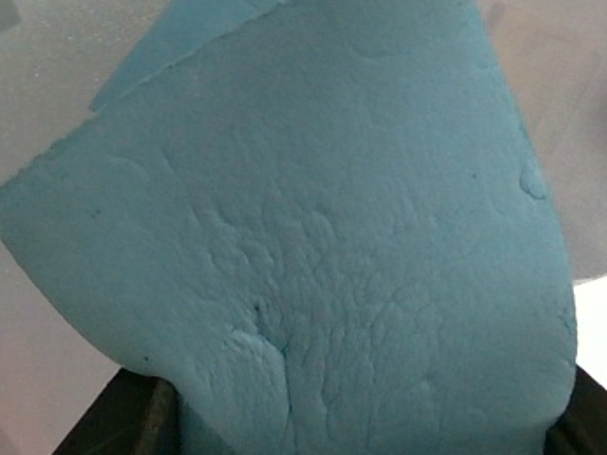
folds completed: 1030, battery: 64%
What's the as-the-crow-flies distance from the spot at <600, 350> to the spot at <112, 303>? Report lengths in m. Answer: 0.187
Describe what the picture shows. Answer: A creased, light blue sheet-like item fills most of the view, with dark gripper parts at the lower corners and a pale surface behind it.
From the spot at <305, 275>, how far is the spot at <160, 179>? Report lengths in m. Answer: 0.019
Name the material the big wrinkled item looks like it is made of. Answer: Soft foam or thick paper
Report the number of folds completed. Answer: 1030 folds have been completed.
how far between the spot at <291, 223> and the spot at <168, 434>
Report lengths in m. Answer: 0.027
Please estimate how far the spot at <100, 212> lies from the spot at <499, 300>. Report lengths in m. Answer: 0.045
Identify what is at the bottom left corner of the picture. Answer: It is a dark part that looks like one of the gripper's fingers.
